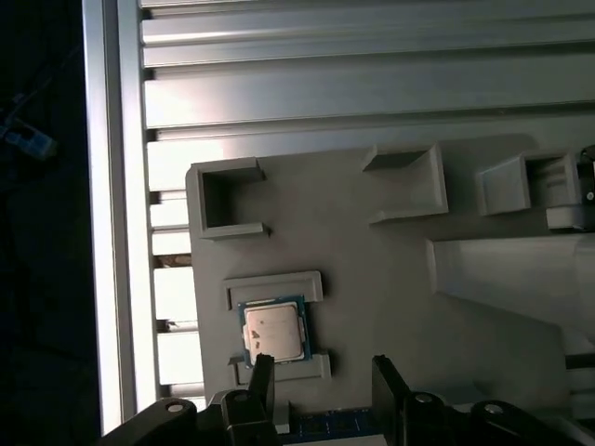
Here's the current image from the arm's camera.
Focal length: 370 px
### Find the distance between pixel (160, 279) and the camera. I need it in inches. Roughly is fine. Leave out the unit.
9

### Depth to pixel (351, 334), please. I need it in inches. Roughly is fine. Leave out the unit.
9

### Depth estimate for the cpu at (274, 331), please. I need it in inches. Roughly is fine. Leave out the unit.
8

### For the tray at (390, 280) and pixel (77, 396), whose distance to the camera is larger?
pixel (77, 396)

